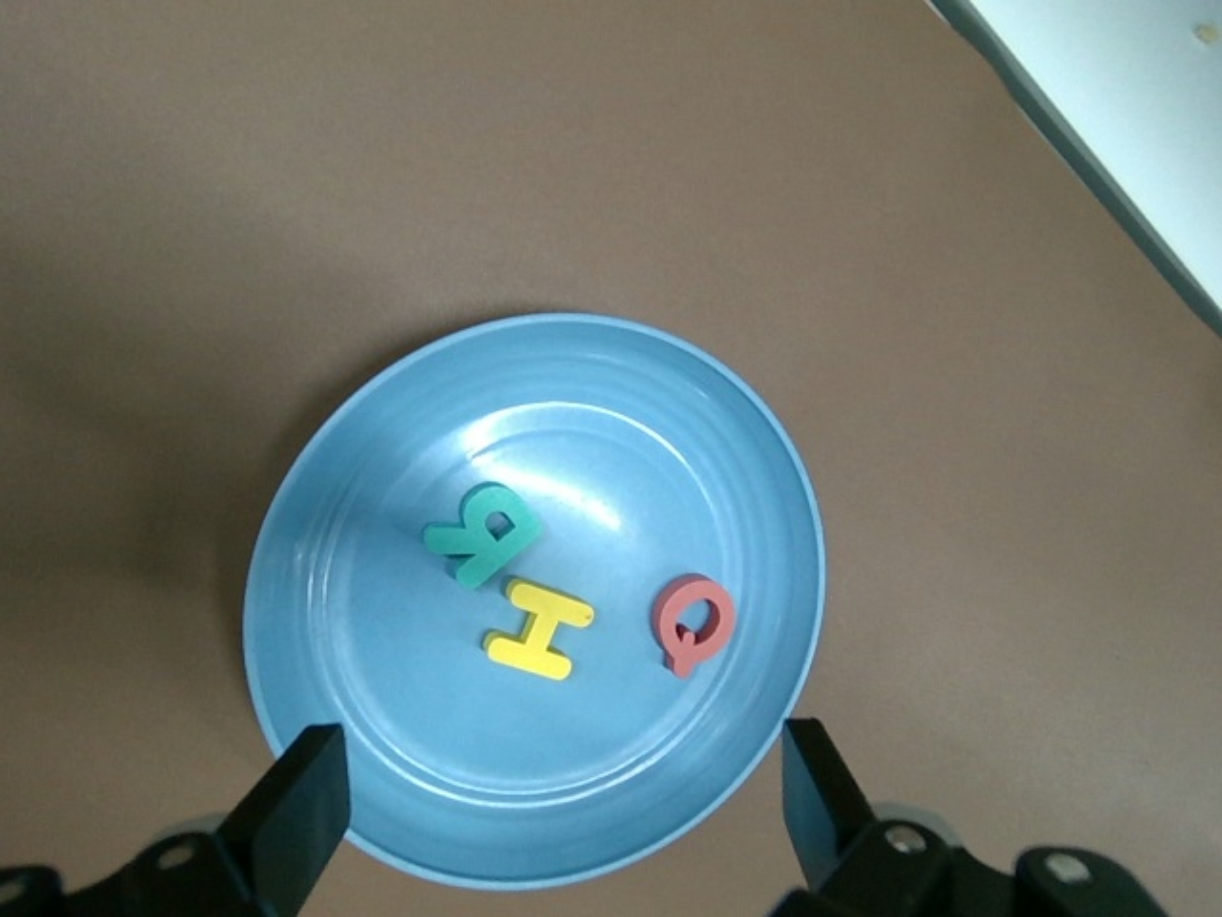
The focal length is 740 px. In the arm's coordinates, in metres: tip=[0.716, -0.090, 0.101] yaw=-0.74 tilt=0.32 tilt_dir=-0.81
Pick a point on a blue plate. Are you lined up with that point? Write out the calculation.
Blue plate: at (503, 778)
Spot straight below the gripper: (491, 597)
Error right in the image ~ 0.000 m
Error up in the image ~ -0.067 m
Image right, in the arm's axes = (cos(yaw), sin(yaw)) = (cos(-0.74), sin(-0.74)) = (0.738, -0.674)
Image up, in the arm's axes = (-sin(yaw), cos(yaw)) = (0.674, 0.738)
Move = error right * image right + error up * image up = 0.000 * (0.738, -0.674) + (-0.067) * (0.674, 0.738) = (-0.045, -0.049) m
Target = tip + move = (0.716, -0.090) + (-0.045, -0.049) = (0.671, -0.139) m
Distance to move = sqrt((-0.045)**2 + (-0.049)**2) = 0.067 m
Lined up (within 0.02 m)? 0.067 >= 0.02, so no
